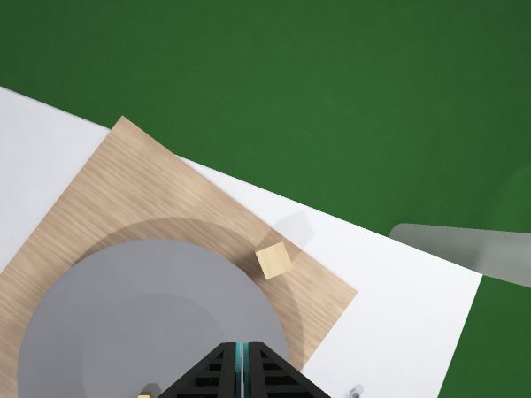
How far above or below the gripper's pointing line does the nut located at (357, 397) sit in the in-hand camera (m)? Estimate: 0.149 meters down.
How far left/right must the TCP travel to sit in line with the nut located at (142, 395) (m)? It's 0.095 meters to the left.
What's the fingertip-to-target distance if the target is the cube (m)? About 0.241 meters straight-line.
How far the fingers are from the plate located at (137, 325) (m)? The gap is 0.290 meters.
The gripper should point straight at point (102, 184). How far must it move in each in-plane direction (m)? Needs 0.139 meters to the left and 0.062 meters up to point at point (102, 184).
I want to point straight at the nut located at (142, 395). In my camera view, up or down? Down from the camera's view.
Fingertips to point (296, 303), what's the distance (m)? Distance is 0.276 meters.
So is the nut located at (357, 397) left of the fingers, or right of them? For the nut located at (357, 397), it's right.
